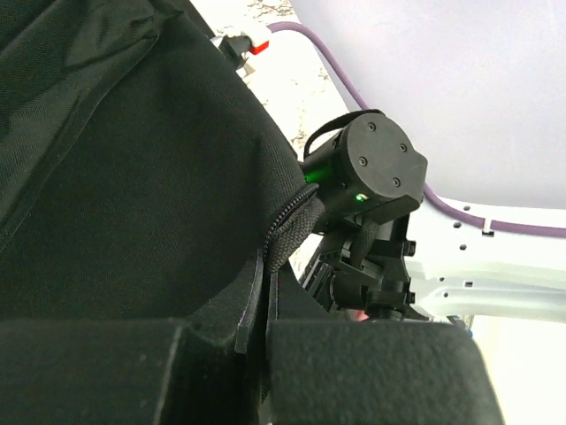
1. Nearer to camera: the spot at [211, 135], or the spot at [512, 41]?
spot at [211, 135]
2. Judging from the image, how far is the spot at [512, 41] from the spot at [105, 297], in centimetres?
56.2
3. Based on this photo, what's the distance between the spot at [211, 135] and the spot at [119, 61], in centimetres?
10.0
4. Say the depth of the spot at [380, 266]. Report lengths in centimetres.
29.3
5. Can you tell how far the spot at [146, 76] is from the camera, in centimetres?
25.5
